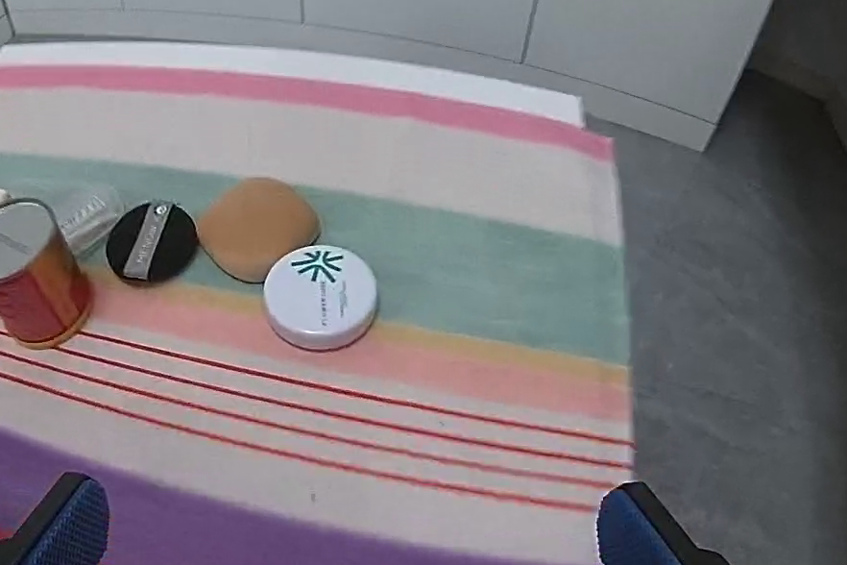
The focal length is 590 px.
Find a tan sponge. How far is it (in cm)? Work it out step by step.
Position in the image: (257, 229)
Edge pixels: (212, 259), (300, 194)
Size in pixels = √((300 - 212)² + (259 - 194)²) = 109 px
Actual size ≈ 6.2 cm
Distance = focal length × actual size / size in pixels = 590 × 6.2 / 109 = 33.6 cm
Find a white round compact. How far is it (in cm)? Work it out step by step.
Position in the image: (320, 296)
Edge pixels: (263, 297), (378, 297)
Size in pixels = 378 - 263 = 115 px
Actual size ≈ 5.7 cm
Distance = focal length × actual size / size in pixels = 590 × 5.7 / 115 = 29.2 cm
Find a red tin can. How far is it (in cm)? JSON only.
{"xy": [30, 275], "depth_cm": 25.3}
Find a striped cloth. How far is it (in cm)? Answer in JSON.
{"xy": [251, 477], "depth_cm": 25.7}
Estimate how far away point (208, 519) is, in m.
0.245
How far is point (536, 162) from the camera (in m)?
0.374
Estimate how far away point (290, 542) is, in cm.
24.0
